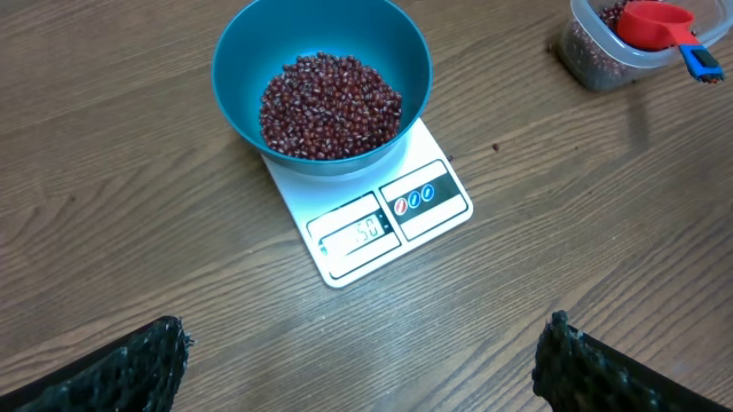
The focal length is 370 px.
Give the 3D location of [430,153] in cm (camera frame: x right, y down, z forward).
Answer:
(5.9, -5.0, 35.3)

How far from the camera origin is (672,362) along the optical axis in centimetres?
32.3

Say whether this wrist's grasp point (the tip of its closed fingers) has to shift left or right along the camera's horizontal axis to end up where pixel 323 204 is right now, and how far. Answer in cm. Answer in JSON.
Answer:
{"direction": "left", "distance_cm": 3.8}

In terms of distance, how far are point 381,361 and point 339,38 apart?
29.2 cm

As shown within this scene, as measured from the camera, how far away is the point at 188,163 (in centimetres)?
36.0

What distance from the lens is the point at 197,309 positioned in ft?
1.034

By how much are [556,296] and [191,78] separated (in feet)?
1.388

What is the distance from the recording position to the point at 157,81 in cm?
38.9

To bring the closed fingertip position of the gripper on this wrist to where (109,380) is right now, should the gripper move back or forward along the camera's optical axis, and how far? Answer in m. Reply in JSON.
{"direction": "back", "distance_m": 0.026}

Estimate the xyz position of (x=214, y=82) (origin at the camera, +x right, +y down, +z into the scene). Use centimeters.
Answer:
(-11.1, -9.0, 26.9)

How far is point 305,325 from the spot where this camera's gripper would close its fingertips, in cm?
23.6

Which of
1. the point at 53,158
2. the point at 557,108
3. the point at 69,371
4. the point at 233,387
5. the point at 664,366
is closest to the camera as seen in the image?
the point at 69,371

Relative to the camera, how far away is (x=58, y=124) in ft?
1.201

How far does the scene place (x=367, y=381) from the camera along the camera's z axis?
0.997 ft

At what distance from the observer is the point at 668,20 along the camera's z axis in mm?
397

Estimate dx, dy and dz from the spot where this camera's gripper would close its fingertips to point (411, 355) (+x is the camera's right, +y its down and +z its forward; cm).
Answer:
(3.8, 9.1, 21.7)

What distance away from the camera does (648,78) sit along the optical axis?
0.427m

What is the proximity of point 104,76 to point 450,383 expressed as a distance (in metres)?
0.455

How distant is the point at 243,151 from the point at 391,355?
235 millimetres

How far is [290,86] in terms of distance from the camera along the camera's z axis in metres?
0.337

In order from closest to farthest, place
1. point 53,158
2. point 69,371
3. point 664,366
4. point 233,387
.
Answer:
1. point 69,371
2. point 233,387
3. point 664,366
4. point 53,158

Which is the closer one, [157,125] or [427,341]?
[427,341]

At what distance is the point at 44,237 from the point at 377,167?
304 mm

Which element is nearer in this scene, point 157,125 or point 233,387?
point 233,387

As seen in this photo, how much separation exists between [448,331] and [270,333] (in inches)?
5.96

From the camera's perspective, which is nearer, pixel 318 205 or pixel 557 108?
pixel 318 205

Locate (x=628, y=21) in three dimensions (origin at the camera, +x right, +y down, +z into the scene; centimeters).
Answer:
(27.5, -19.6, 38.9)
